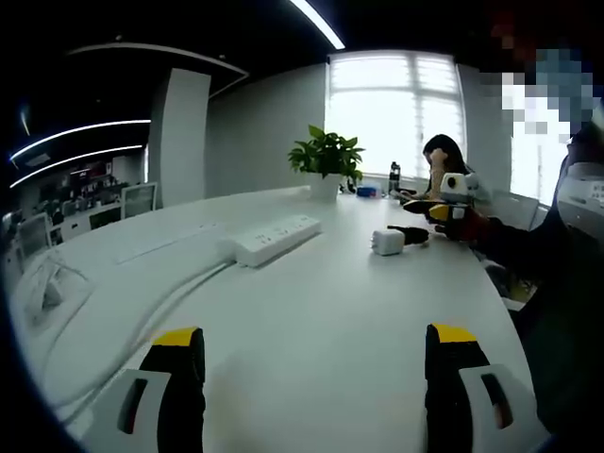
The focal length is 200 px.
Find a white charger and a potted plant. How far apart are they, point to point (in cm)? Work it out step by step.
White charger: pixel (387, 241), depth ~ 30.6 cm
Potted plant: pixel (330, 158), depth ~ 85.1 cm
Offset in the image plane ~ 36.4 cm
Depth offset = 85.1 - 30.6 = 54.5 cm
Total distance = sqrt(offset in the image plane**2 + depth offset**2) = sqrt(36.4**2 + 54.5**2) = 65.5 cm
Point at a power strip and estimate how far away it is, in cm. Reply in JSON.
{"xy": [259, 245], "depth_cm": 27.1}
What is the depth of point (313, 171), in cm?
92.2
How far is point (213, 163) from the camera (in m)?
3.162
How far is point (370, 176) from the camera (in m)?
2.133
